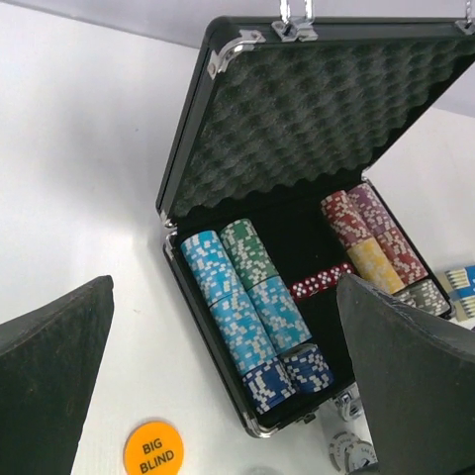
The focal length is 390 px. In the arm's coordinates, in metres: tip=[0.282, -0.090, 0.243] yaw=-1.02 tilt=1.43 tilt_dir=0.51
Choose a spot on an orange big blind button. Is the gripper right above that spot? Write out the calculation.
Orange big blind button: at (153, 450)
Going straight down, the gripper lands at: (143, 390)
Gap right in the picture: about 0.013 m
Gap up in the picture: about -0.047 m
Picture right, in the arm's axes = (cos(yaw), sin(yaw)) = (cos(-1.02), sin(-1.02)) = (0.523, -0.852)
Picture up, in the arm's axes = (-sin(yaw), cos(yaw)) = (0.852, 0.523)
Move = gap right * picture right + gap up * picture up = 0.013 * (0.523, -0.852) + (-0.047) * (0.852, 0.523) = (-0.033, -0.036) m
New position = tip + move = (0.282, -0.090) + (-0.033, -0.036) = (0.249, -0.126) m
Distance to move = sqrt((-0.033)^2 + (-0.036)^2) = 0.049 m
Lined up (within 0.02 m)? 0.049 >= 0.02, so no
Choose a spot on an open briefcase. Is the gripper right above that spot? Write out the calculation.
Open briefcase: at (325, 119)
Going straight down, the gripper lands at: (143, 390)
Gap right in the picture: about 0.124 m
Gap up in the picture: about 0.222 m
Picture right, in the arm's axes = (cos(yaw), sin(yaw)) = (cos(-1.02), sin(-1.02)) = (0.523, -0.852)
Picture up, in the arm's axes = (-sin(yaw), cos(yaw)) = (0.852, 0.523)
Move = gap right * picture right + gap up * picture up = 0.124 * (0.523, -0.852) + 0.222 * (0.852, 0.523) = (0.254, 0.010) m
New position = tip + move = (0.282, -0.090) + (0.254, 0.010) = (0.536, -0.080) m
Distance to move = sqrt(0.254^2 + 0.010^2) = 0.254 m
Lined up (within 0.02 m)? 0.254 >= 0.02, so no
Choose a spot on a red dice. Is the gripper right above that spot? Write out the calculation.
Red dice: at (324, 282)
Going straight down, the gripper lands at: (143, 390)
Gap right in the picture: about 0.179 m
Gap up in the picture: about 0.117 m
Picture right, in the arm's axes = (cos(yaw), sin(yaw)) = (cos(-1.02), sin(-1.02)) = (0.523, -0.852)
Picture up, in the arm's axes = (-sin(yaw), cos(yaw)) = (0.852, 0.523)
Move = gap right * picture right + gap up * picture up = 0.179 * (0.523, -0.852) + 0.117 * (0.852, 0.523) = (0.193, -0.091) m
New position = tip + move = (0.282, -0.090) + (0.193, -0.091) = (0.475, -0.181) m
Distance to move = sqrt(0.193^2 + (-0.091)^2) = 0.213 m
Lined up (within 0.02 m)? 0.213 >= 0.02, so no
